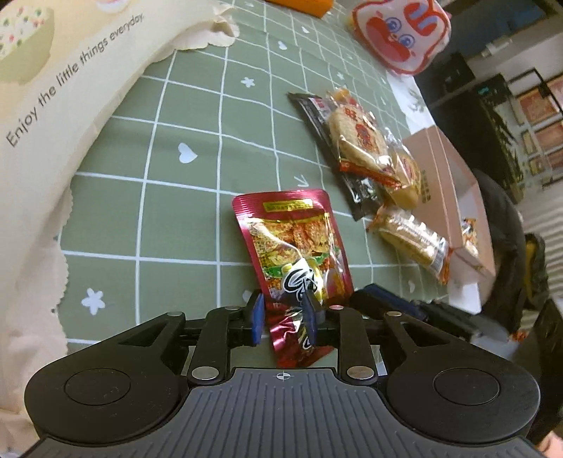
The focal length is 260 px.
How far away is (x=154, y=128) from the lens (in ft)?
0.51

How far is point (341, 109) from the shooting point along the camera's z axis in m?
0.24

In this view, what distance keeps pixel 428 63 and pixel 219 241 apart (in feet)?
1.98

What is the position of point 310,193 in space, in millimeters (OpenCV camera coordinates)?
(22, -30, 198)

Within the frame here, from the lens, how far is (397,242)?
9.61 inches

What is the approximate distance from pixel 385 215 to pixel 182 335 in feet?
0.73

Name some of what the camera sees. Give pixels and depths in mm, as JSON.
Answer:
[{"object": "biscuit sleeve", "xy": [410, 238], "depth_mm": 238}, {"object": "black packet", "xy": [316, 116], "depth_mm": 242}, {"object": "rabbit-face bag", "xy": [401, 32], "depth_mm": 386}, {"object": "pink box", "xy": [446, 169], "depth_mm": 288}, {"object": "round cracker pack", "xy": [359, 136], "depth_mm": 238}, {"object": "red snack packet", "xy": [295, 238], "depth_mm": 172}]

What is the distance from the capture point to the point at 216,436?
3.9cm

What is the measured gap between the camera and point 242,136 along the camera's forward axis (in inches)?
7.74

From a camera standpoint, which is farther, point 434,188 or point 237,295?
point 434,188

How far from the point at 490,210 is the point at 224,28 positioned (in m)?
0.82

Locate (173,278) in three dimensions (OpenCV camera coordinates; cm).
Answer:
(-6.2, 2.6, 14.1)

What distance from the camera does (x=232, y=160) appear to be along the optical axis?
185mm

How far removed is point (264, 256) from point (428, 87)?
8.111 feet

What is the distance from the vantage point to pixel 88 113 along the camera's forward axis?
104 mm

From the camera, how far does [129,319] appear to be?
121 mm

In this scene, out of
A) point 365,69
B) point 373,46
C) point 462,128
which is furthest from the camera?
point 462,128
